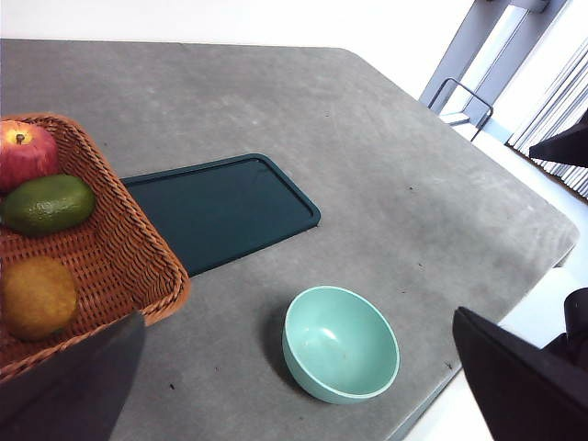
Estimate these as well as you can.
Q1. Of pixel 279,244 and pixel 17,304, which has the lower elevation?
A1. Pixel 279,244

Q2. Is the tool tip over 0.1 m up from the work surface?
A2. Yep

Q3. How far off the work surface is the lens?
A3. 0.379 m

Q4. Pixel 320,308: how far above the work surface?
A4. 0.027 m

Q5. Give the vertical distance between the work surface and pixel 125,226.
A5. 0.051 m

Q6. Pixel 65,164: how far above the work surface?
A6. 0.029 m

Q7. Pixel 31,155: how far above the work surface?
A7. 0.075 m

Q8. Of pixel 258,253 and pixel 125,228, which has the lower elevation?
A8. Pixel 258,253

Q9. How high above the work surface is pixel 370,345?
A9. 0.032 m

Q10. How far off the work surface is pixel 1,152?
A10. 0.075 m

